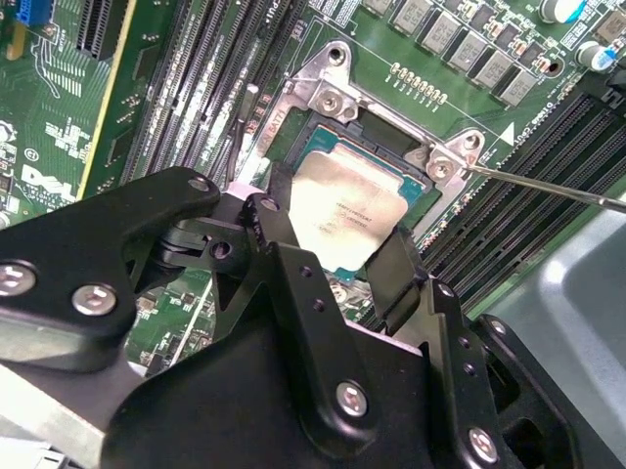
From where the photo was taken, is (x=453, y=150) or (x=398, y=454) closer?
(x=398, y=454)

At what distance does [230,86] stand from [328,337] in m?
0.095

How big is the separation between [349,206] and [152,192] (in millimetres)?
74

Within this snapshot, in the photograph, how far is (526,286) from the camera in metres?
0.169

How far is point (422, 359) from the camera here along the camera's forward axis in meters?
0.090

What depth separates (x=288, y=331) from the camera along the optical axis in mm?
74

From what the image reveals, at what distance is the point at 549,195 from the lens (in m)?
0.146

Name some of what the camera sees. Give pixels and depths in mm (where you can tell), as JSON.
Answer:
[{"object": "open metal-framed socket", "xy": [327, 97], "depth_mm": 128}, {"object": "thin lever rod", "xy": [547, 185]}, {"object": "cpu", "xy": [341, 210], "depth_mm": 146}]

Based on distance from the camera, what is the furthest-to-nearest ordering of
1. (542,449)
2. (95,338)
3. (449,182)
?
(449,182) > (542,449) > (95,338)

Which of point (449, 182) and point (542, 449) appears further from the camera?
point (449, 182)

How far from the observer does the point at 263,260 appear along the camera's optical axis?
0.310 feet

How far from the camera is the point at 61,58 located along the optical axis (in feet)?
0.418

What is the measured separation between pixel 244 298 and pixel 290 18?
0.282ft

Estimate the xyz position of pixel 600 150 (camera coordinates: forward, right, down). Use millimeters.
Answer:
(135, 102, -29)

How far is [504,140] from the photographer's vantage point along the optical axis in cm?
13.7

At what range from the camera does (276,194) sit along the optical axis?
0.124 metres

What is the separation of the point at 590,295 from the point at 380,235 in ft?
0.269

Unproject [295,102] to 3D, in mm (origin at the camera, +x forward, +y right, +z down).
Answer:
(132, -5, -44)
